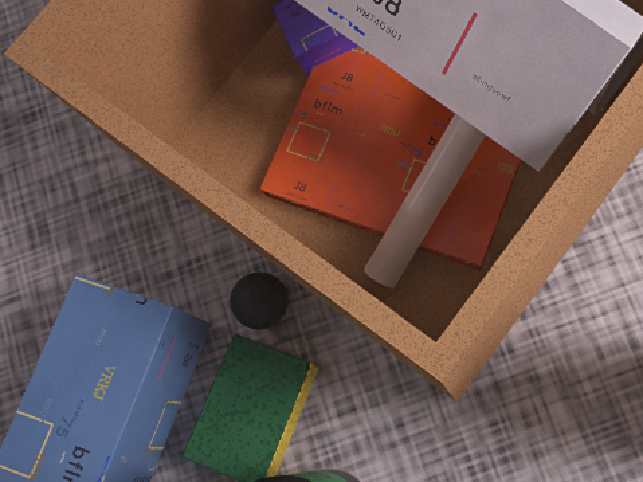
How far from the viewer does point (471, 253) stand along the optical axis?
0.52 meters

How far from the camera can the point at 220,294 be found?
572 mm

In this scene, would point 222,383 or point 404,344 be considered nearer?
point 404,344

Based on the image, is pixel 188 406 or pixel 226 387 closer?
pixel 226 387

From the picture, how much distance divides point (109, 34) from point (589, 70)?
0.935ft

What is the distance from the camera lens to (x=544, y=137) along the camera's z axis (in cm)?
40.2

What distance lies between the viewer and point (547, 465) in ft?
1.62

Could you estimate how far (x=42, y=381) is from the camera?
0.51m

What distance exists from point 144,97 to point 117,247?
0.390 feet

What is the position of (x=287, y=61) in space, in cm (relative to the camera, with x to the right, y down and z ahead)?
(-2.5, -13.8, 60.6)

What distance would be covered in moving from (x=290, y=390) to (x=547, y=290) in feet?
0.61

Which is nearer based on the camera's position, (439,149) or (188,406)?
(439,149)

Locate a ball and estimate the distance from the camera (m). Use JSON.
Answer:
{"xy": [259, 301], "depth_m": 0.524}

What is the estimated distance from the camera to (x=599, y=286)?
0.52 metres

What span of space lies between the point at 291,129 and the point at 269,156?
3.0cm

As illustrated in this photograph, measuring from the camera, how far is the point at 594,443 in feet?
1.61

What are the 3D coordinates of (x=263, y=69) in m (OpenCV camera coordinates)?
(-0.044, -0.132, 0.609)

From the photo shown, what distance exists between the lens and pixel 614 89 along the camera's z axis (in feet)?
1.76
